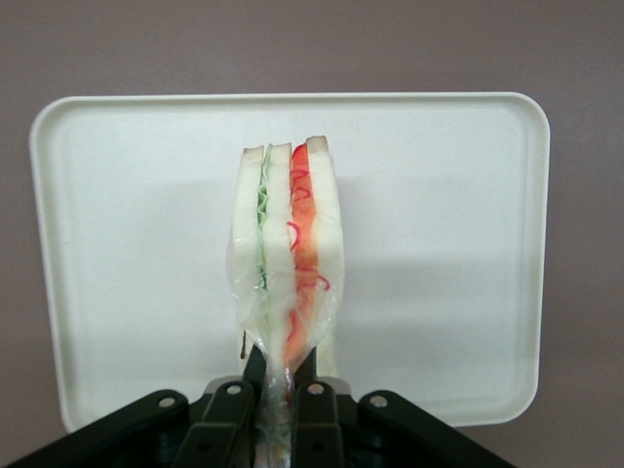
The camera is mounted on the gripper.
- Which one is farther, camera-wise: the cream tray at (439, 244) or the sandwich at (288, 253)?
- That's the cream tray.
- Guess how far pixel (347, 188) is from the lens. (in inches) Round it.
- That's 11 inches.
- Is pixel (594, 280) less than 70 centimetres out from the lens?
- yes
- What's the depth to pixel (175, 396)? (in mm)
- Roughly 112 millimetres from the viewpoint.
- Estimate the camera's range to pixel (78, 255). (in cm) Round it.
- Its depth is about 28 centimetres.
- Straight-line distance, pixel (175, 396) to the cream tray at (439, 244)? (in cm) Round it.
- Estimated: 24 centimetres.
